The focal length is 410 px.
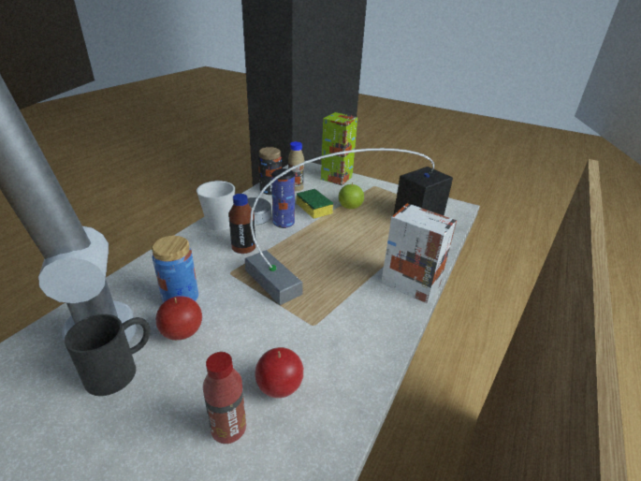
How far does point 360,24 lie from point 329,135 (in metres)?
1.40

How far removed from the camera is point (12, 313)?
1.87 m

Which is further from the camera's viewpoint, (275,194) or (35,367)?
(275,194)

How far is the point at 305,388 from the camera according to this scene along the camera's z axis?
0.60 metres

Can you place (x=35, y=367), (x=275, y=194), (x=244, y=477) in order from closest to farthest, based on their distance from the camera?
(x=244, y=477)
(x=35, y=367)
(x=275, y=194)

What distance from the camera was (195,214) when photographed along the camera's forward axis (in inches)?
104.45

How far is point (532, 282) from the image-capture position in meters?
2.20

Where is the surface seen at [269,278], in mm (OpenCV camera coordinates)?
(-94, 70, 759)

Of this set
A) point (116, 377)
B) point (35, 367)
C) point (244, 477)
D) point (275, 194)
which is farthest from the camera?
point (275, 194)

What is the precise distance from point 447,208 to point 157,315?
771 mm

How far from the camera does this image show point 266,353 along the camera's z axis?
1.914ft

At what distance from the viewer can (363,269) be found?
85.0cm

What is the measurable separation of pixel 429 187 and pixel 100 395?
2.421 ft

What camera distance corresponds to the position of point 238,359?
64.4 cm

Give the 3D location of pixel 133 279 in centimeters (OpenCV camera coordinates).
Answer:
(-36.4, 7.5, 79.5)

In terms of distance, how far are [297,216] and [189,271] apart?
37.4cm

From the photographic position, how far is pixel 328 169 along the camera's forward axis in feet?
3.83

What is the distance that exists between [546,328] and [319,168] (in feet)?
2.51

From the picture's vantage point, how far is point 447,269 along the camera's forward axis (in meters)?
0.86

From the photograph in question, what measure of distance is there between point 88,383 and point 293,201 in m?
0.54

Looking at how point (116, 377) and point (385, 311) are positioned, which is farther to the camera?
point (385, 311)

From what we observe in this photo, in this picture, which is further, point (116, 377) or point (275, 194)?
point (275, 194)

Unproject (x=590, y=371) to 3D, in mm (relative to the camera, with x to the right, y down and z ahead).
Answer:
(296, 144, 442)
